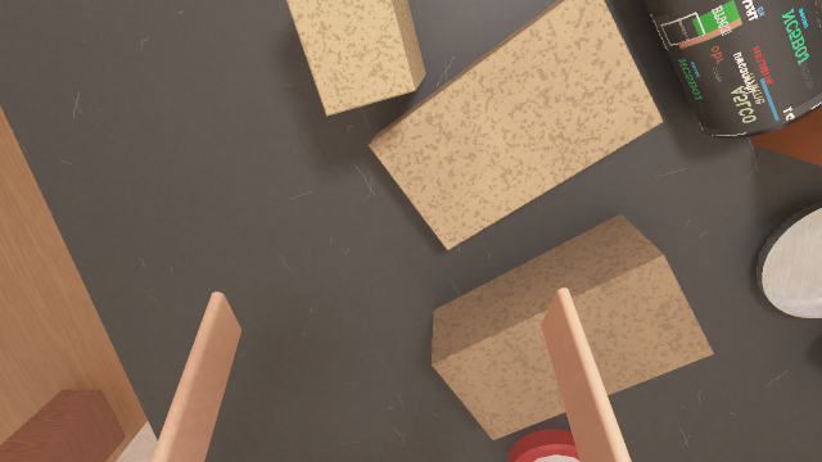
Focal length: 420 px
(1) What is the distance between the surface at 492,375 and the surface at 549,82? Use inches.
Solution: 8 inches
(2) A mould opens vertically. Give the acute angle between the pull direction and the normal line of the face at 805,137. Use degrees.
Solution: 90°
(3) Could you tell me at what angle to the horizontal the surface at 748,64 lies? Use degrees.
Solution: 28°
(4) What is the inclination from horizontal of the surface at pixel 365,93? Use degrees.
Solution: 0°
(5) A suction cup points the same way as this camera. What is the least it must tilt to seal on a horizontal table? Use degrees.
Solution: 24°
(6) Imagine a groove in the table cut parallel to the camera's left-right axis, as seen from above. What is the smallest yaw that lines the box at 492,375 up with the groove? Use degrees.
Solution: 34°
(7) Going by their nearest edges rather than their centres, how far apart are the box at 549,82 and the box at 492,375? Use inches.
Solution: 2 inches
